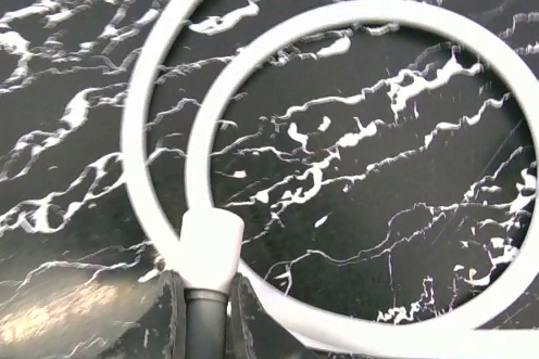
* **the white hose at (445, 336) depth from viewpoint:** 9 in
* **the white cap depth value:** 6 in
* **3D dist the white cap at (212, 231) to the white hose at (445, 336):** 7 in
